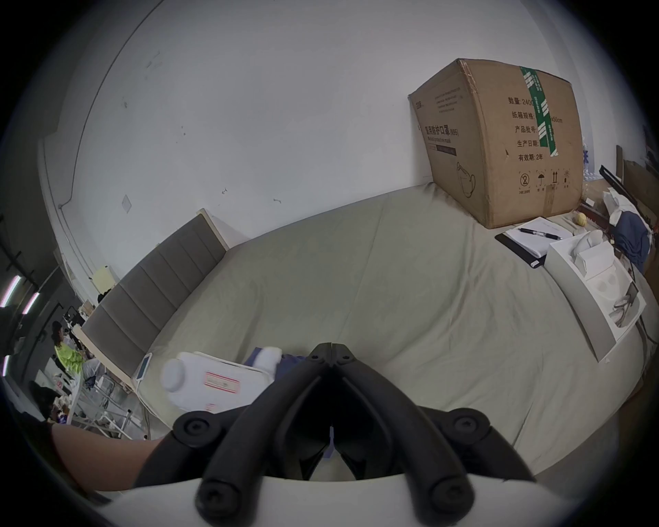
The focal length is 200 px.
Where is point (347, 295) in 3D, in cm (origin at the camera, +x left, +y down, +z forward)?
(-4.6, 7.9, 48.1)

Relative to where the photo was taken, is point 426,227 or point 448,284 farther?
point 426,227

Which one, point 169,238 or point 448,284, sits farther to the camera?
point 169,238

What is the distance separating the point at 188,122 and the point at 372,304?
5.063 ft

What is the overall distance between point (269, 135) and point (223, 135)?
1.046 feet

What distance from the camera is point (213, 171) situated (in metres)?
1.071

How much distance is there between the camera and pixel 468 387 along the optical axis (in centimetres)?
20.6

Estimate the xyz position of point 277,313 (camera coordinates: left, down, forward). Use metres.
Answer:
(0.145, 0.140, 0.525)

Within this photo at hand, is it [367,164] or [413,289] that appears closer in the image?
[413,289]

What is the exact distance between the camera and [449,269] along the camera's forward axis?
16.16 inches

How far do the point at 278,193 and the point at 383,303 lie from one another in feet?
3.220

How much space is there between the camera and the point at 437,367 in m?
0.256

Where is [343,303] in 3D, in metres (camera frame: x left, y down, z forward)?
(-0.034, 0.095, 0.466)

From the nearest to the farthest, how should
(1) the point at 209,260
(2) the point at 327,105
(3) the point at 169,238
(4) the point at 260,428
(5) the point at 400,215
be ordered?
(4) the point at 260,428
(5) the point at 400,215
(2) the point at 327,105
(3) the point at 169,238
(1) the point at 209,260

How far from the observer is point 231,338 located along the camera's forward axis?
0.511m

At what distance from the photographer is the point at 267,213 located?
121.5 centimetres

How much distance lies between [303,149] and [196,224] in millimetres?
885

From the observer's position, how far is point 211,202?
1.208m

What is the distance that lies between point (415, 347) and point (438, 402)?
0.109m

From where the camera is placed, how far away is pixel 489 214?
17.21 inches

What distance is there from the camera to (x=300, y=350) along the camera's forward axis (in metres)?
0.393

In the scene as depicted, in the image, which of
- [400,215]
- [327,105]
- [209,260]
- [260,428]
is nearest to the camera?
[260,428]

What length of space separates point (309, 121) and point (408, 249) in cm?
85.2
